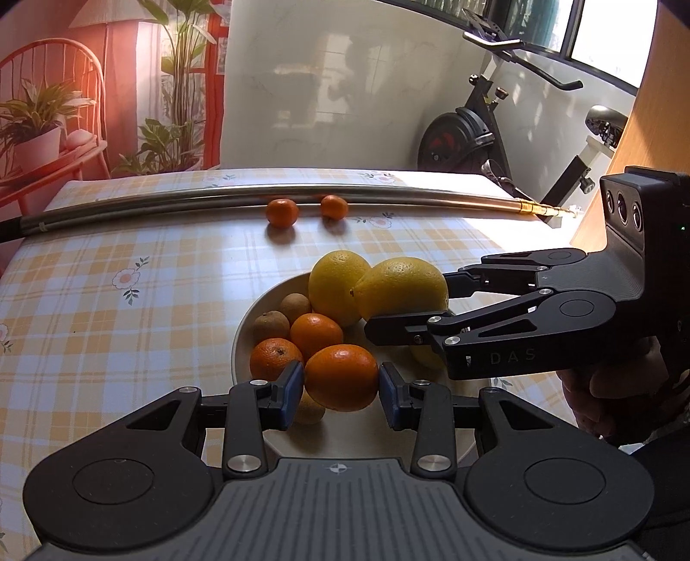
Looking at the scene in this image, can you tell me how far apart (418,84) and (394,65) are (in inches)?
6.47

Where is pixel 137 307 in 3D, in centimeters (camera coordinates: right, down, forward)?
(-18.2, 1.4, 25.1)

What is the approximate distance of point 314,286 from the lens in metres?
0.250

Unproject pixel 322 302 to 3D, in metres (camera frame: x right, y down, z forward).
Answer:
(-0.012, 0.009, 0.245)

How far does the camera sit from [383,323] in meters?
0.184

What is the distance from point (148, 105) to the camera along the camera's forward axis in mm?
724

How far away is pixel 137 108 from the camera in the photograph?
27.38 inches

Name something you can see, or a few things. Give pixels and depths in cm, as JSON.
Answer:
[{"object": "lemon", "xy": [400, 286], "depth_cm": 18.9}, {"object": "metal pole", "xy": [172, 200], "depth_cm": 35.2}, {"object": "bowl", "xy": [255, 311], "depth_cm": 24.0}, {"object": "exercise bike", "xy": [469, 138], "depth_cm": 114.9}, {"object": "table", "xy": [108, 302], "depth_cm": 24.7}]

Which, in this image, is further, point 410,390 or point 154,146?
point 154,146

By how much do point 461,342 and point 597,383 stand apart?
0.317 ft

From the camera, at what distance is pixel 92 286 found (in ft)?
0.836

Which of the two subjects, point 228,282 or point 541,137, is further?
point 541,137

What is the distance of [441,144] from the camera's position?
132.4cm

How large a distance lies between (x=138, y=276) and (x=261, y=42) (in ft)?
4.110

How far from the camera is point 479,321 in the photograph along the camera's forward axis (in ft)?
0.478

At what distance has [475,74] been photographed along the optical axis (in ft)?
4.295

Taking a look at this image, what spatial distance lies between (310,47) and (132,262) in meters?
1.295

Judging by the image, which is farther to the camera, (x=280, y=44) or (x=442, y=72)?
(x=442, y=72)
